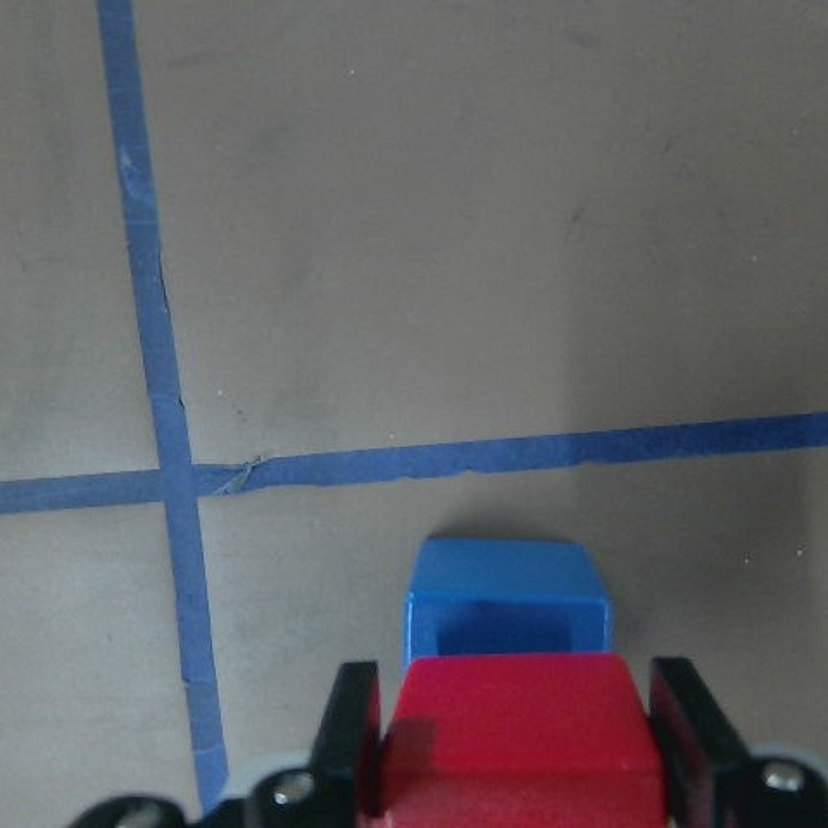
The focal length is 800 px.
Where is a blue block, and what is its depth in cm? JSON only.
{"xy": [508, 601], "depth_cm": 19.0}
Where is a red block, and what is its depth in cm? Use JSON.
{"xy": [518, 737], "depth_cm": 14.4}
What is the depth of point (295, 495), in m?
0.239
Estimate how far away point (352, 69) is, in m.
0.225
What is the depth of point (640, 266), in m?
0.228
